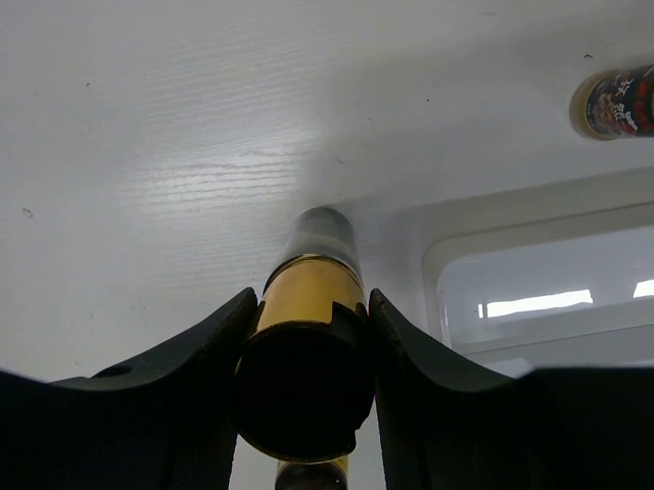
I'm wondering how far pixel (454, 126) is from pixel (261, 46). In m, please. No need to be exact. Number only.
0.13

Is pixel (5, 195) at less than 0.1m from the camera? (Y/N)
N

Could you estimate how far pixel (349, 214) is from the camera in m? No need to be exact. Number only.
0.26

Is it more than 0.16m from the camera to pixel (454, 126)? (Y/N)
Y

